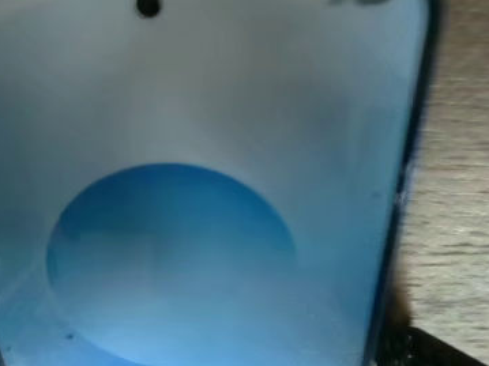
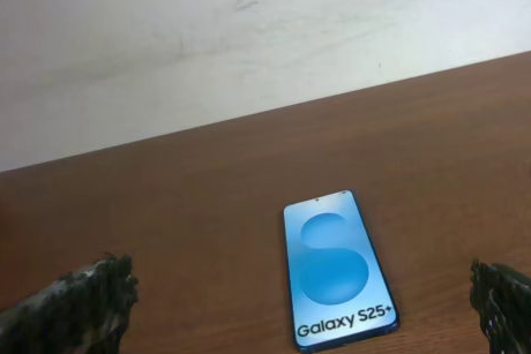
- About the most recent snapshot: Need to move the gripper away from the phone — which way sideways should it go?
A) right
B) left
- B) left
